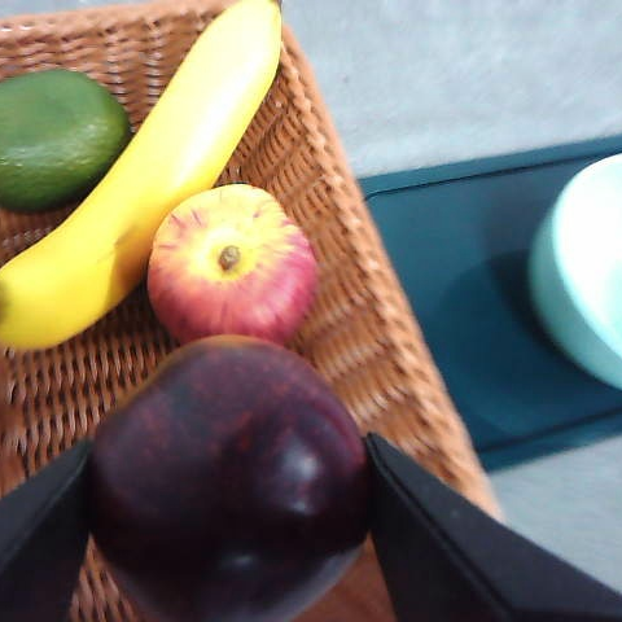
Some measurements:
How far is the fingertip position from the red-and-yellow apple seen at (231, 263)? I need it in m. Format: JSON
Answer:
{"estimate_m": 0.113}
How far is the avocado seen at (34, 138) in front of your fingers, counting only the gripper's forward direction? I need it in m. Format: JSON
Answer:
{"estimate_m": 0.159}
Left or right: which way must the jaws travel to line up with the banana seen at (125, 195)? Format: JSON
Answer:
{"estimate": "left"}
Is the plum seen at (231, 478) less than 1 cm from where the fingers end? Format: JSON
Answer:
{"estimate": false}
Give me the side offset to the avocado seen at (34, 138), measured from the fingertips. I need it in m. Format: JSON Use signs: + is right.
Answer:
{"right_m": -0.086}
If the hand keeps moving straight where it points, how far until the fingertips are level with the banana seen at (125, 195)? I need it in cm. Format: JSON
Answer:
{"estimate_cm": 15.0}
